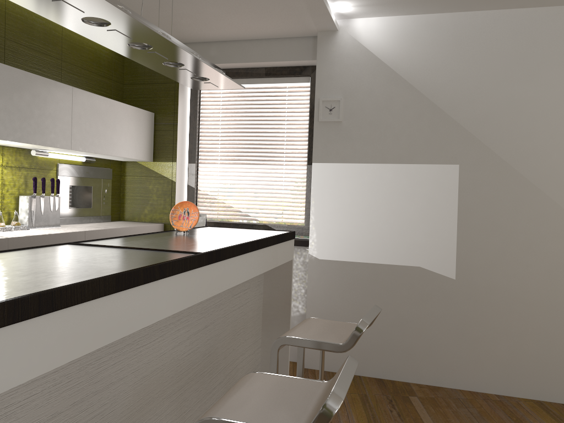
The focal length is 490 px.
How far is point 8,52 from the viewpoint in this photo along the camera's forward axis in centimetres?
321

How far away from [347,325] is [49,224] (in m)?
2.24

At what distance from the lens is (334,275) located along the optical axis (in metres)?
3.83

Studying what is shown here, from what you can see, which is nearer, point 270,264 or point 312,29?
point 270,264

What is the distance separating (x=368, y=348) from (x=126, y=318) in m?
2.67

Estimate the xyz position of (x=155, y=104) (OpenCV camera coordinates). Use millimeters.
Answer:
(-1132, -950, 4354)

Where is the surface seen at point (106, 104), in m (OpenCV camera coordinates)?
(-1.33, -0.81, 3.68)

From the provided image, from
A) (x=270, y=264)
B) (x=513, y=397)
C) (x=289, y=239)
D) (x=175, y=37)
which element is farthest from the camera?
(x=175, y=37)

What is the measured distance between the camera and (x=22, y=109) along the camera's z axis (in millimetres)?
2921

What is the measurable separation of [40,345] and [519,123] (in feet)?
11.0

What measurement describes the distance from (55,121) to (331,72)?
6.65 ft

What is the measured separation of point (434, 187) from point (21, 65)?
119 inches

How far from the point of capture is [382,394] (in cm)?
346

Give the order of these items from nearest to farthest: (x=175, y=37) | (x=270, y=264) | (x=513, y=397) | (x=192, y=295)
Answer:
(x=192, y=295) → (x=270, y=264) → (x=513, y=397) → (x=175, y=37)

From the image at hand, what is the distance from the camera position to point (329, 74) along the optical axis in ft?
12.5

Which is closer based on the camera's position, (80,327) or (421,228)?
(80,327)

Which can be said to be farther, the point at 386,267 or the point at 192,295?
the point at 386,267

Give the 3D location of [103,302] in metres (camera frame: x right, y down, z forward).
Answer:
(-0.49, 0.25, 1.35)

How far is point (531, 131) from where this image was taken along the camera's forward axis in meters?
3.43

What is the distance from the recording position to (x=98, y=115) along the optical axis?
142 inches

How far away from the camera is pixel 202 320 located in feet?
8.12

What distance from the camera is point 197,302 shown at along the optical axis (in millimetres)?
1934

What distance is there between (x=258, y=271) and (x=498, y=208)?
1.91 meters
